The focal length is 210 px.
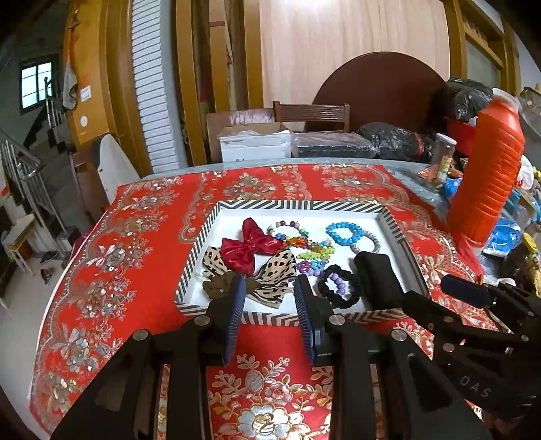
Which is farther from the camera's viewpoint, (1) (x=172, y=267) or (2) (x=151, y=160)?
(2) (x=151, y=160)

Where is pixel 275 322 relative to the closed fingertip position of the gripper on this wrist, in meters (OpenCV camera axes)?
(0.005, 0.075, 0.092)

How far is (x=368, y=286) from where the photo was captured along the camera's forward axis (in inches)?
9.78

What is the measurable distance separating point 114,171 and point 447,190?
145.7cm

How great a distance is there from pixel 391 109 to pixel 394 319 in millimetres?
1281

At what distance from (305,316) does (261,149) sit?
703 millimetres

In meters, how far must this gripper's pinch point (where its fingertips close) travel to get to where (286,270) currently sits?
0.136

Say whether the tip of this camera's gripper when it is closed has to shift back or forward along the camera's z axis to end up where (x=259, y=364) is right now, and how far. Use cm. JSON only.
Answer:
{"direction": "forward", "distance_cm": 6.6}

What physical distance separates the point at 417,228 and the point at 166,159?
4.084ft

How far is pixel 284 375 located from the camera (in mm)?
185

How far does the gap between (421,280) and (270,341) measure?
8.69 inches

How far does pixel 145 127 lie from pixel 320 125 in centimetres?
100.8

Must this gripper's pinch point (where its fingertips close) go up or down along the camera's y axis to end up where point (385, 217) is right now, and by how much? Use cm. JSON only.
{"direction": "up", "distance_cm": 5.4}

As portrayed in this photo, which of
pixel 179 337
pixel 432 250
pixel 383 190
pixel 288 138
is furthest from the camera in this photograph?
pixel 288 138

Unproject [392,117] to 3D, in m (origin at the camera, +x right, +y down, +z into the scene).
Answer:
(0.758, -0.687, 1.007)

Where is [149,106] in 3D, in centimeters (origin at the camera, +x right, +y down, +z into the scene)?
(-66.6, -66.3, 86.1)

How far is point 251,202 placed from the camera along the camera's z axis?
39.1cm

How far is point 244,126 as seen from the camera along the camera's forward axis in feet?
2.793

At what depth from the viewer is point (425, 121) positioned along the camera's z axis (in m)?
0.976

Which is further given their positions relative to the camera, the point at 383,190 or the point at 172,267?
the point at 383,190

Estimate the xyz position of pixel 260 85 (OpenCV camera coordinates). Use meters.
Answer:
(-0.054, -0.717, 0.880)

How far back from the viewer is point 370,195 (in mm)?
471

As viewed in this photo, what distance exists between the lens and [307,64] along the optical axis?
896 millimetres

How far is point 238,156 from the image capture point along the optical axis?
0.722 m

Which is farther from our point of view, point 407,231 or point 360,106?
point 360,106

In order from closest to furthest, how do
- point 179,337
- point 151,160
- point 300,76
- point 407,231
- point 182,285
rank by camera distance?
1. point 179,337
2. point 182,285
3. point 407,231
4. point 300,76
5. point 151,160

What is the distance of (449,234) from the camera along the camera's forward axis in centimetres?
32.0
